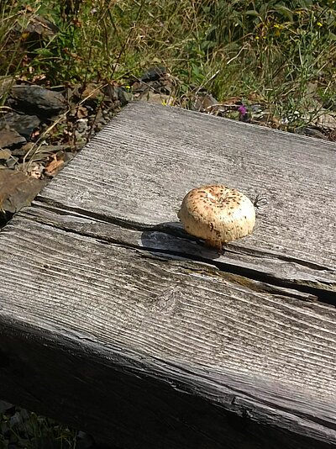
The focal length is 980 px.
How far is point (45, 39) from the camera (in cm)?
185.2
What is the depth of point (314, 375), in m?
0.75
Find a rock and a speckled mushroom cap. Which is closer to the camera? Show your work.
Rock: pixel (37, 100), depth ≈ 173.7 cm
Speckled mushroom cap: pixel (217, 214), depth ≈ 85.0 cm
Compare the depths: 85.0 < 173.7
Answer: speckled mushroom cap
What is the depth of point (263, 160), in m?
1.00
